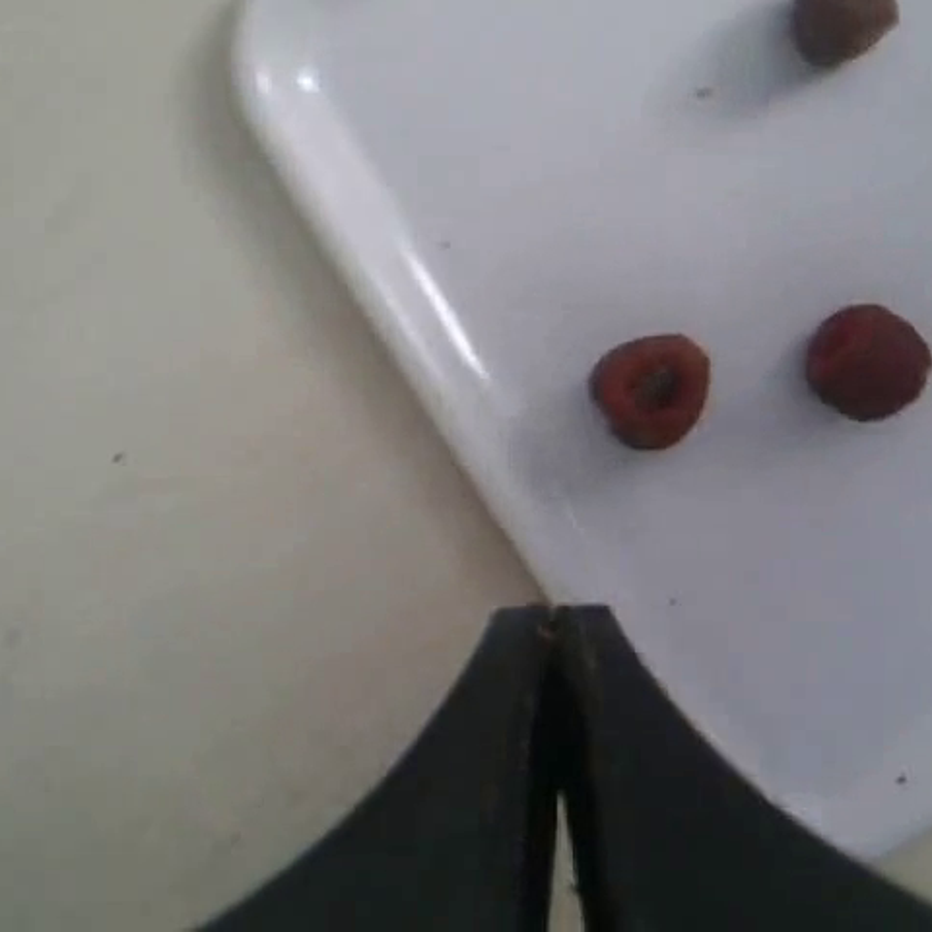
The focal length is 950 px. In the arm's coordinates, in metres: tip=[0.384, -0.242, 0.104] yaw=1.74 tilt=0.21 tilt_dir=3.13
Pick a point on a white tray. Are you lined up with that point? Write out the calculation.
White tray: pixel (894, 610)
Spot straight below the gripper: (526, 475)
Offset right in the picture ~ 0.094 m
Offset up in the picture ~ -0.034 m
Picture right, in the arm's axes = (cos(yaw), sin(yaw)) = (cos(1.74), sin(1.74)) = (-0.168, 0.986)
Picture up, in the arm's axes = (-sin(yaw), cos(yaw)) = (-0.986, -0.168)
Move = offset right * picture right + offset up * picture up = 0.094 * (-0.168, 0.986) + (-0.034) * (-0.986, -0.168) = (0.018, 0.098) m
New position = tip + move = (0.384, -0.242) + (0.018, 0.098) = (0.402, -0.144) m
Length of the move = sqrt(0.018**2 + 0.098**2) = 0.100 m
Lined up (within 0.02 m)? 0.100 >= 0.02, so no
